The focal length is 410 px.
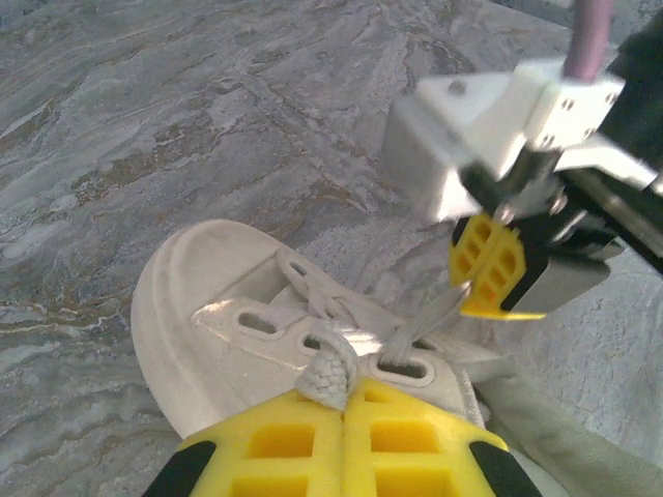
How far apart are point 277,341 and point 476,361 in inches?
3.18

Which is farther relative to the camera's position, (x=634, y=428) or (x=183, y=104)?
(x=183, y=104)

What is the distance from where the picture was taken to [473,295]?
0.654 ft

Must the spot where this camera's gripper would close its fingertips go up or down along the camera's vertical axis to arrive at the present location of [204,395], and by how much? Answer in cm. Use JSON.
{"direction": "down", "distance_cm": 2.7}

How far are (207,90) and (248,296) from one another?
9.35 inches

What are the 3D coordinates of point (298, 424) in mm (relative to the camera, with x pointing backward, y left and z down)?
(-70, 7, 30)

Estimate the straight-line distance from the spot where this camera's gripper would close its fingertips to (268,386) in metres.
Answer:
0.078

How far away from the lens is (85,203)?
27.6 cm

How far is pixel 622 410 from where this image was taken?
0.241 metres

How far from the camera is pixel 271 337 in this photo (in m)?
0.173

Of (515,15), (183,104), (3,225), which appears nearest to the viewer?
(3,225)

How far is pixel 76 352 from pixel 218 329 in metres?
0.103

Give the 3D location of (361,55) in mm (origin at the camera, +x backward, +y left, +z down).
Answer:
(-412, -25, -197)

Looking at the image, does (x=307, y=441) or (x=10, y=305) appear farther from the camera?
(x=10, y=305)

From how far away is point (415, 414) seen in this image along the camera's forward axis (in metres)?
0.071

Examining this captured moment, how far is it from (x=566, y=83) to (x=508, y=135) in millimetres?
21

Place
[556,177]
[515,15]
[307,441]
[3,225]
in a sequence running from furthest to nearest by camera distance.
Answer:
1. [515,15]
2. [3,225]
3. [556,177]
4. [307,441]

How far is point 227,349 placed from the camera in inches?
6.90

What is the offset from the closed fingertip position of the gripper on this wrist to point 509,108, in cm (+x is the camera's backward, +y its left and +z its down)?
(-1.4, -4.4, -7.2)

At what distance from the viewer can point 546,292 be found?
175mm

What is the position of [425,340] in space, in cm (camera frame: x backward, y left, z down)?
(-16.2, -3.5, 3.6)

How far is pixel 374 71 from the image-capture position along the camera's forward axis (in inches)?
15.68

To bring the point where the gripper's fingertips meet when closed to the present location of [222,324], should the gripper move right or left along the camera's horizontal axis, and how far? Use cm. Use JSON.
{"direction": "left", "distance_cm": 5.2}

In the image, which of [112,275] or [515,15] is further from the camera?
[515,15]

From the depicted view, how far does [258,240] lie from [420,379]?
0.377 feet

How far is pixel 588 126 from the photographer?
0.354 ft

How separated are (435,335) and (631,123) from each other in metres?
0.102
